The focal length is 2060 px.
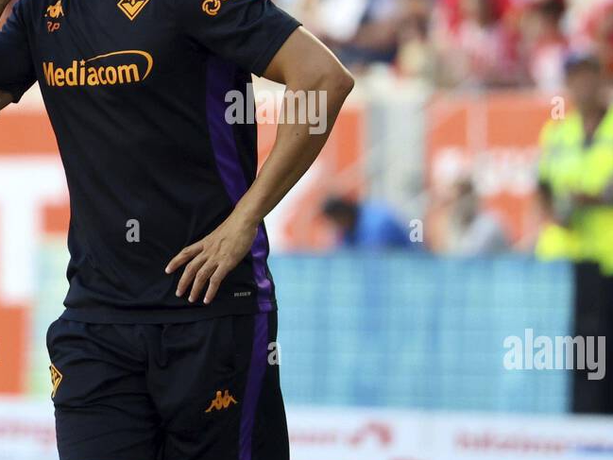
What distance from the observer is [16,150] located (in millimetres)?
13970

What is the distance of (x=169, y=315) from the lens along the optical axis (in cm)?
574

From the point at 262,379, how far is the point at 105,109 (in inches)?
34.8

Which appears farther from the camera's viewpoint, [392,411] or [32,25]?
[392,411]

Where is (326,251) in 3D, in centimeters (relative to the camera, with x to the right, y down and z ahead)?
(11, 12, 1175)

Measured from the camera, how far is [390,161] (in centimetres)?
1347

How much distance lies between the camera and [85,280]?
5.84 meters

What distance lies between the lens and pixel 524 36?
14.1 meters

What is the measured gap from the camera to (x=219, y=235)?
18.6 feet

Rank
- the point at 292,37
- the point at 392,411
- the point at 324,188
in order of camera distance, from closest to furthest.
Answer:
the point at 292,37, the point at 392,411, the point at 324,188

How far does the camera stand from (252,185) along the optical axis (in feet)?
18.8

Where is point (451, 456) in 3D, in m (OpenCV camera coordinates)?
(0.66, 1.03, 9.45)

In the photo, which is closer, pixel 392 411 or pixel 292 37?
pixel 292 37

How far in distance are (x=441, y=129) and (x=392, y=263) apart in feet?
6.54

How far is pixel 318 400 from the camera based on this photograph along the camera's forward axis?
451 inches

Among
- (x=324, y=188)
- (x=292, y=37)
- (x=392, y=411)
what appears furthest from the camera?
(x=324, y=188)

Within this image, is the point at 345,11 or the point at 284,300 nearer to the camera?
the point at 284,300

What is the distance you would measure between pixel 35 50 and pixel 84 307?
75cm

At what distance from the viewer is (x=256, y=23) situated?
18.5ft

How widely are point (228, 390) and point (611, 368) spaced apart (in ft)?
20.0

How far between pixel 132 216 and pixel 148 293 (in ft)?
0.72

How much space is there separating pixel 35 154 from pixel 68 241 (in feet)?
26.5

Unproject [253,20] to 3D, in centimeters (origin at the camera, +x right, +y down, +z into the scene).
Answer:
(-15, -58, 565)
